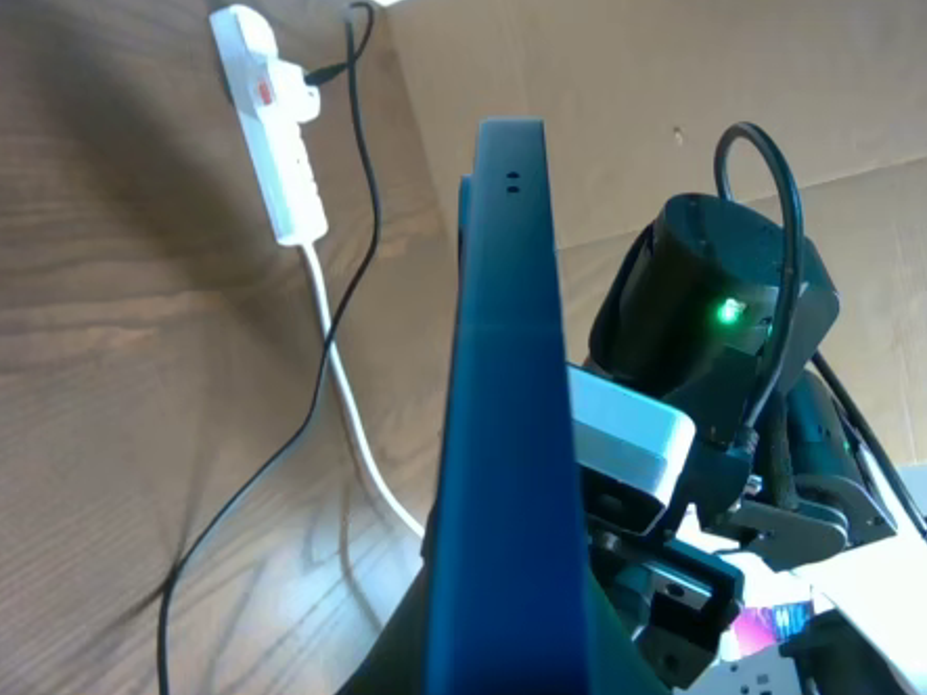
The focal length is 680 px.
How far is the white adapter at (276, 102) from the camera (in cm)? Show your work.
True size ≈ 20.3 cm
Edges: (247, 9), (319, 237)
Apparent size = √((319 − 247)² + (237 − 9)²) = 239 px
Depth = focal length × true size ÷ apparent size = 680 × 20.3 ÷ 239 = 57.8 cm
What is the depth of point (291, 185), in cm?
60.0
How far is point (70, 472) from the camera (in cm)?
36.5
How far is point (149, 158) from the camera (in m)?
0.47
